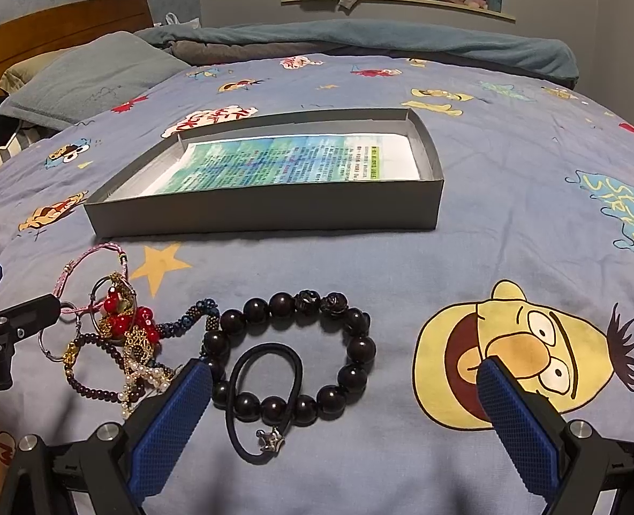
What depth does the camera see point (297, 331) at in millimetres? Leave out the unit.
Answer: 175
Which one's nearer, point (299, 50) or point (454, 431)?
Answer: point (454, 431)
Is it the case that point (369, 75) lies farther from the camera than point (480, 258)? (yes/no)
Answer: Yes
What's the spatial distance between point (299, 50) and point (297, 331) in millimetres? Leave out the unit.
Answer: 1208
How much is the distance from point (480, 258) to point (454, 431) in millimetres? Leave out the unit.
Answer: 102
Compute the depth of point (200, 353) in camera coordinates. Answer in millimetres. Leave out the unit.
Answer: 178
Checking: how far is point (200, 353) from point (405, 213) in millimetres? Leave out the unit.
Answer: 151
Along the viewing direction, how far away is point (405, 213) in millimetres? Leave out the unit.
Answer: 202
